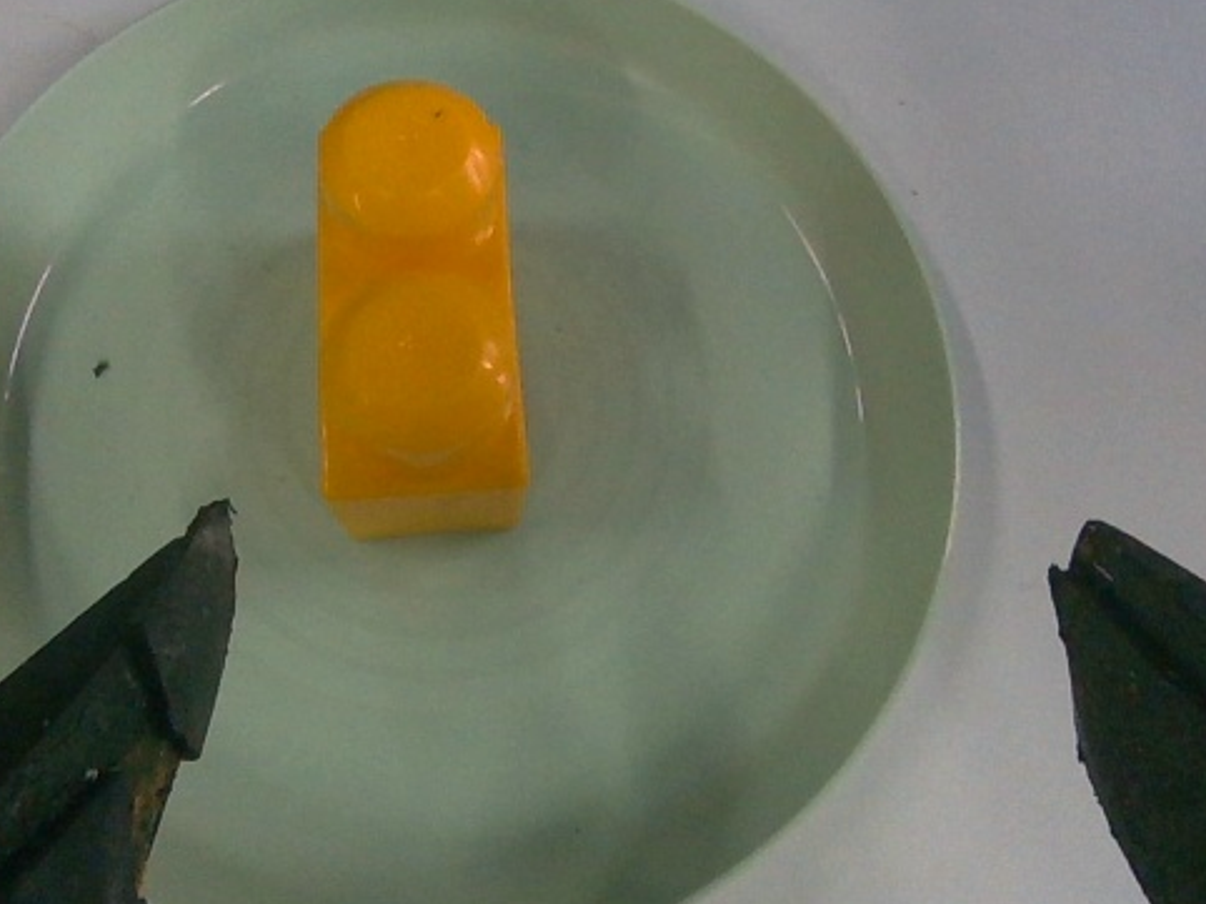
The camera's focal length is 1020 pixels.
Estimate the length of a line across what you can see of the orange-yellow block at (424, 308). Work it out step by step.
True size: about 2.9 cm
Endpoints: (319, 314), (512, 304)
Apparent size = sqrt((512 - 319)^2 + (314 - 304)^2) = 193 px
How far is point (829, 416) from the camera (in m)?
0.202
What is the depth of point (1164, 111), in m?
0.240
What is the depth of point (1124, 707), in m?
0.088
